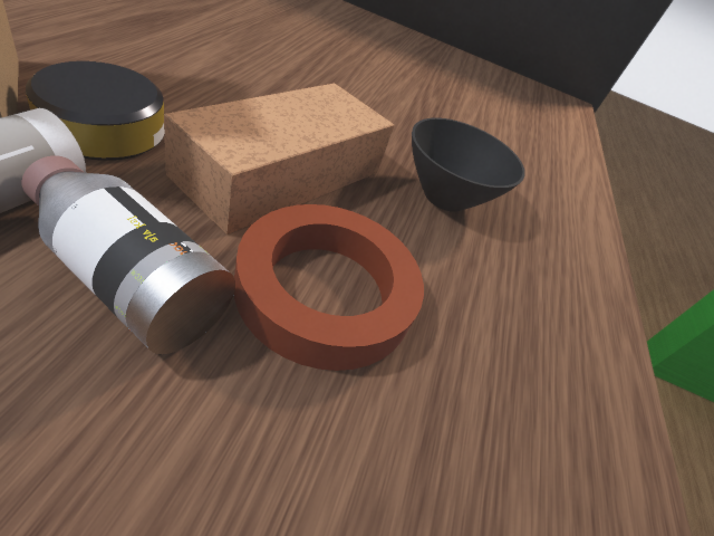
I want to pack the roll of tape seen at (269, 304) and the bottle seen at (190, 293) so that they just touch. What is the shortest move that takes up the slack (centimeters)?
0.5

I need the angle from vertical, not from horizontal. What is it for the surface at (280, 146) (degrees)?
90

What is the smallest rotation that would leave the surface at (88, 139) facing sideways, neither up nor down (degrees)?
0

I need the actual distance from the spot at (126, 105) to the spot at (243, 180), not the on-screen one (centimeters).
11.2

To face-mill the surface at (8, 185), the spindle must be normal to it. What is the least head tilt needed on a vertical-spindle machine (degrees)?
81

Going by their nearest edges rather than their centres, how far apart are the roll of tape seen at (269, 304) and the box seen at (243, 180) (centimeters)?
1.6

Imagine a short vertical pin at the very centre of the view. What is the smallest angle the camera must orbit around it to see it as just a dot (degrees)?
47

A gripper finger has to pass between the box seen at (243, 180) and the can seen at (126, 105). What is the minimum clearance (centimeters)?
2.6

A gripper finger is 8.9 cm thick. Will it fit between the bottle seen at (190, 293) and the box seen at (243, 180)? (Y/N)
N.

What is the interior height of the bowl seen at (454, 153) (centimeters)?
4.8

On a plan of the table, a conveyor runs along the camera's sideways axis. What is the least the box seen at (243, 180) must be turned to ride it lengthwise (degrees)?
47

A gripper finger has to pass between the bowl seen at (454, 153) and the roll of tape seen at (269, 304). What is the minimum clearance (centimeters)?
7.0

